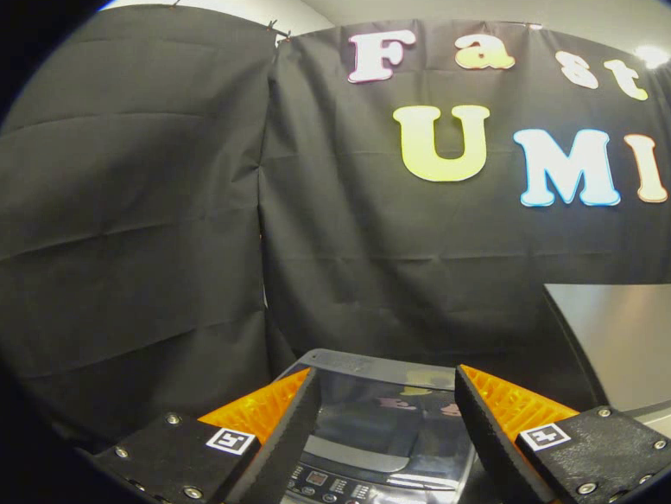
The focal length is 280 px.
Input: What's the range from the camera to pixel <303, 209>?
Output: 0.548 m.
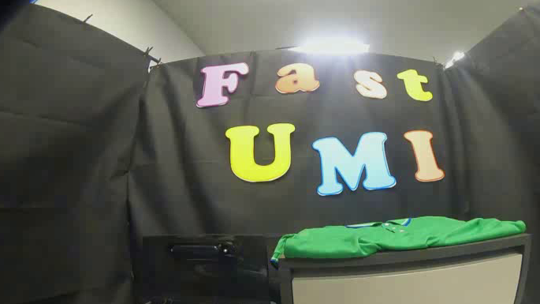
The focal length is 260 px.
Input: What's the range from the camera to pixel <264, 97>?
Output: 1.309 m.
